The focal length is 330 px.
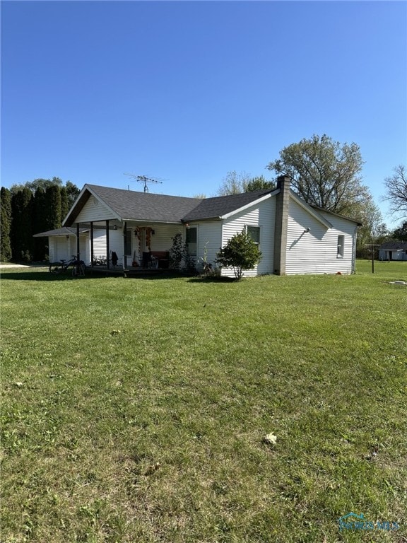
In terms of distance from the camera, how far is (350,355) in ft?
15.3

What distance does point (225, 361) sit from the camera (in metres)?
4.35

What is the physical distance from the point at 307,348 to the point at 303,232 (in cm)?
1355

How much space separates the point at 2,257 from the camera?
29750mm

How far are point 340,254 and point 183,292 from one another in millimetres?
13631

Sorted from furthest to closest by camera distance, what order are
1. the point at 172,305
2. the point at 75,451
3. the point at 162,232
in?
the point at 162,232 → the point at 172,305 → the point at 75,451

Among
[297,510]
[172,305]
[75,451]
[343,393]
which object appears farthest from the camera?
[172,305]

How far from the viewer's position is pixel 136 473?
2.32 meters

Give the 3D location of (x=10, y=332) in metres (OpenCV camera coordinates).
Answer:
(-3.23, 1.02, 5.49)

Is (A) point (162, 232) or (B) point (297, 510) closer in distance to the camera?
(B) point (297, 510)

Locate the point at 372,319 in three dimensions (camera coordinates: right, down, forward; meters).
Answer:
(3.38, 0.97, 6.57)

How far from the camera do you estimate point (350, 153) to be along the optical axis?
141 feet

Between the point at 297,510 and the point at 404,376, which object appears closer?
the point at 297,510

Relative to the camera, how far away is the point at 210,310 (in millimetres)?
7359

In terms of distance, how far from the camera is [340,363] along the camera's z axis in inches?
173

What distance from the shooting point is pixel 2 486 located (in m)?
2.17

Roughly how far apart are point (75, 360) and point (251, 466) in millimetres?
2761

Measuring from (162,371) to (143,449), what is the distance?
1.43 metres

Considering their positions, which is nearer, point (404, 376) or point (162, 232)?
point (404, 376)

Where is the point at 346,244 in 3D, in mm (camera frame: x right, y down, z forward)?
(8792, -1628, 20203)

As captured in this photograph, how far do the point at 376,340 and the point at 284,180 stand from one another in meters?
12.4

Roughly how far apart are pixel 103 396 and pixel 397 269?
32515 mm

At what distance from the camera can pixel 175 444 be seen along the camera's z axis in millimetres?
2641
